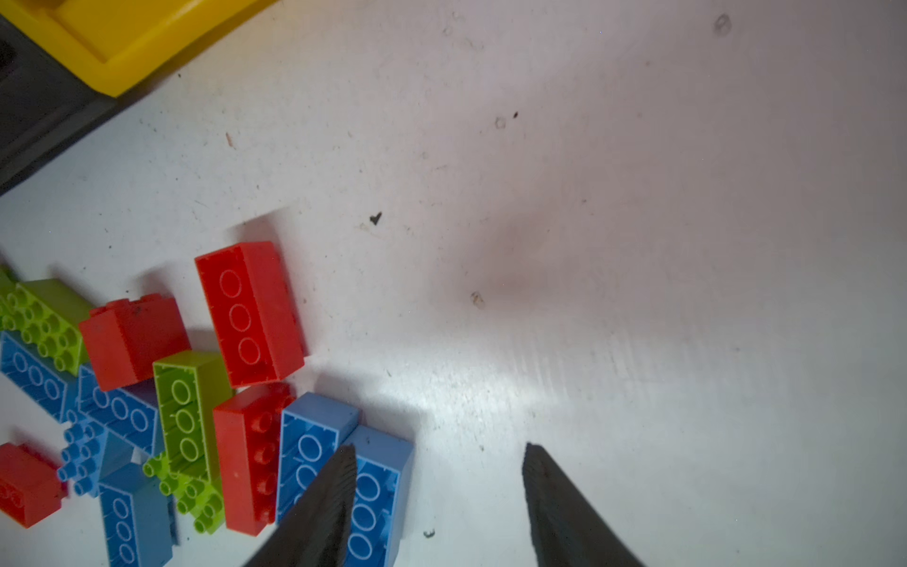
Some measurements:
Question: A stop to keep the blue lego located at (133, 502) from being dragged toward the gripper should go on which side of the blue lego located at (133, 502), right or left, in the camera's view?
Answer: right

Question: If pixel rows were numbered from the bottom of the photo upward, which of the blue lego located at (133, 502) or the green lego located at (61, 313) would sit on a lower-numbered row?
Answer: the blue lego

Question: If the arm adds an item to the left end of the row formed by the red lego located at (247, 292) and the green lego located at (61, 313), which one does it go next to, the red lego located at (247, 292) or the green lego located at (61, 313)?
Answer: the green lego

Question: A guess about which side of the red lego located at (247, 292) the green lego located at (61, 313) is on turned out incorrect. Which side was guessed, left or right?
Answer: right

